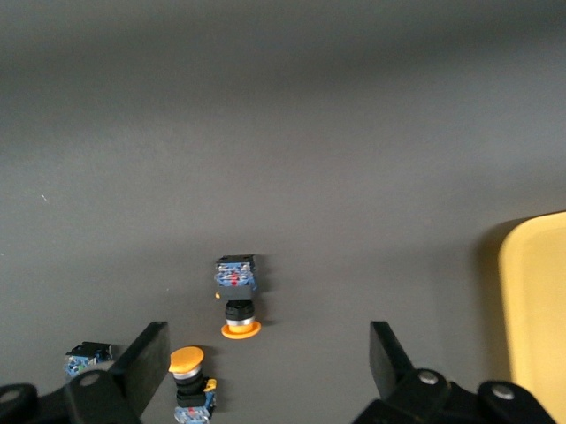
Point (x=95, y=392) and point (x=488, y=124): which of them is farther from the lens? point (x=488, y=124)
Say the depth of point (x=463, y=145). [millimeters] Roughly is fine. 318
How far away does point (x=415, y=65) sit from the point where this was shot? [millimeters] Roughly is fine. 310
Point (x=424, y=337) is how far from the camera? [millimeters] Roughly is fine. 353
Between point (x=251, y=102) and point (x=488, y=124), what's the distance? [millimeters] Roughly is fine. 222
